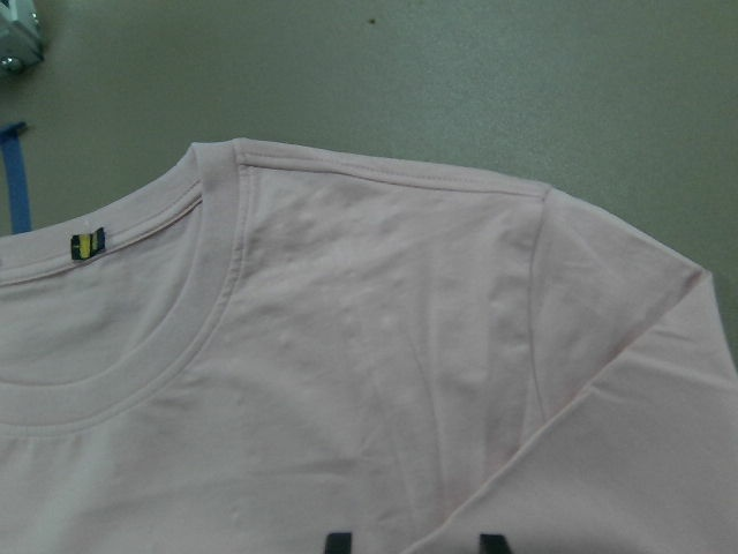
Could you estimate how far the point at (106, 62) is from the camera? No need to be exact.
~11 inches
Estimate how far from the lens the point at (359, 357) is. No need to be exact.
~8 inches
How much distance lies between the point at (43, 320) and the point at (362, 191), point to point? No need to be exact.
~6 inches
Tell me the distance between the point at (514, 350) and the point at (106, 62). No need to be exact.
~9 inches
How far from the camera would you say the point at (348, 255) is? No need to be exact.
~9 inches
How far does the camera sit from the point at (514, 350)? No need to be exact.
~8 inches
